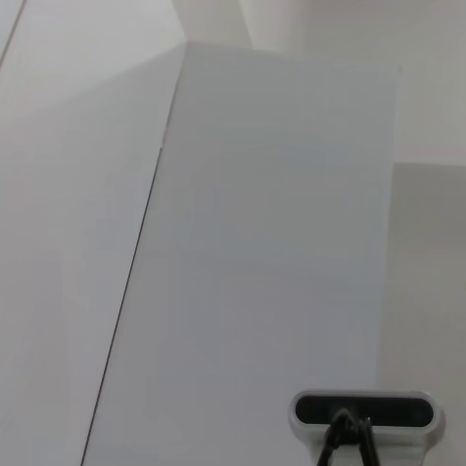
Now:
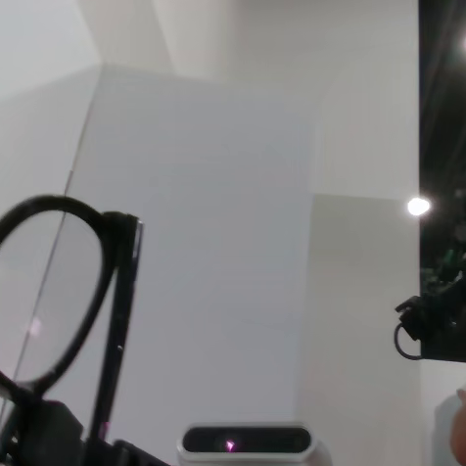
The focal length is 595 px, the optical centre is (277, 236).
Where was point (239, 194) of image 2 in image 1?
[320, 168]
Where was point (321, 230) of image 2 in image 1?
[396, 198]
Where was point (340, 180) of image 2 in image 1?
[415, 147]
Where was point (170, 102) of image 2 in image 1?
[253, 77]
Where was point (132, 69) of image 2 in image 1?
[215, 46]
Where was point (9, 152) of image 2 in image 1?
[109, 132]
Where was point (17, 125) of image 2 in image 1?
[115, 107]
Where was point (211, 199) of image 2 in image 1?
[294, 173]
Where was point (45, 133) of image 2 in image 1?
[139, 113]
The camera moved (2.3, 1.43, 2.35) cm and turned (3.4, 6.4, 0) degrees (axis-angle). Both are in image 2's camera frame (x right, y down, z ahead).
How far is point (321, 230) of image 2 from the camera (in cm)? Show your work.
Same point in image 1: (396, 198)
Lens distortion: small
With the camera's turn undone = (396, 198) rotated by (-3.4, -6.4, 0) degrees = (328, 234)
Shift in x = 328 - 321 = 7 px, too small to triangulate
Depth: about 194.0 cm
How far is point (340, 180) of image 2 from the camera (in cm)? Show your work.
Same point in image 1: (415, 147)
Lens distortion: small
With the camera's turn undone = (415, 147) rotated by (-3.4, -6.4, 0) degrees = (346, 184)
Shift in x = 346 - 340 = 6 px, too small to triangulate
Depth: about 203.6 cm
